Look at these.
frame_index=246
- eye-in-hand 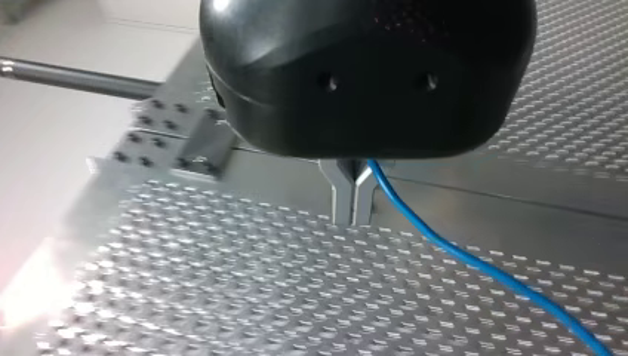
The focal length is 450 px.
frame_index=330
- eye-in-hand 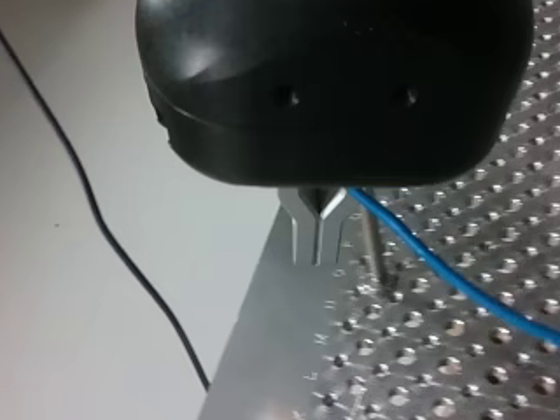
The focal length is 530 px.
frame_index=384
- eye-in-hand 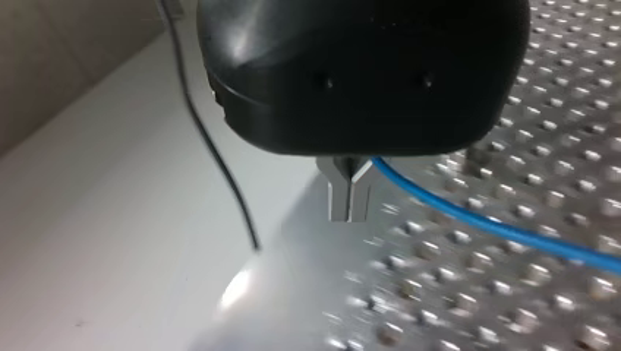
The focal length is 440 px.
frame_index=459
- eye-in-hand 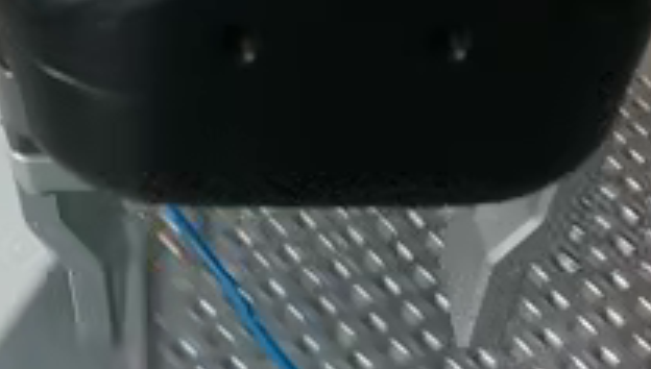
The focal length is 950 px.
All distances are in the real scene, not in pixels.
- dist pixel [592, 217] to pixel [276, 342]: 151 millimeters
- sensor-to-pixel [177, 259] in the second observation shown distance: 1115 millimeters
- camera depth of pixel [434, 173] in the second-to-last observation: 216 millimeters
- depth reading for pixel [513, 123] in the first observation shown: 518 millimeters
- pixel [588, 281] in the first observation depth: 387 millimeters
